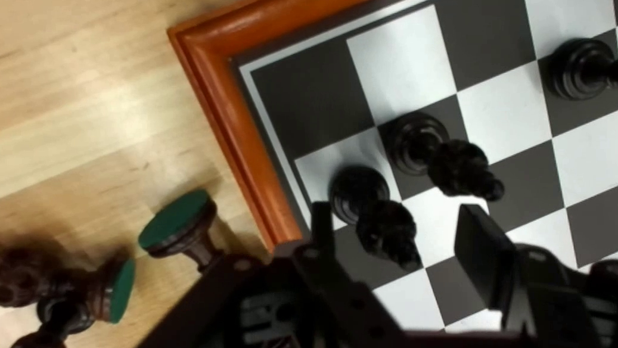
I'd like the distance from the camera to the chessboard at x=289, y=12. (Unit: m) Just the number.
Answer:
0.180
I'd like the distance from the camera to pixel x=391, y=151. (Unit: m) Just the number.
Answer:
0.192
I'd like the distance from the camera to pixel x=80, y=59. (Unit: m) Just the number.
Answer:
0.190
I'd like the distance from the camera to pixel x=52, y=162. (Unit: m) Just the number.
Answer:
0.200
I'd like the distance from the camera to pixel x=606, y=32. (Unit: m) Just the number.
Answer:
0.197
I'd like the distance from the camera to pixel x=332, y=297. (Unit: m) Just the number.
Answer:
0.095
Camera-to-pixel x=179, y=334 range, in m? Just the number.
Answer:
0.090
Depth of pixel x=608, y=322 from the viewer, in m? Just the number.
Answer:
0.110
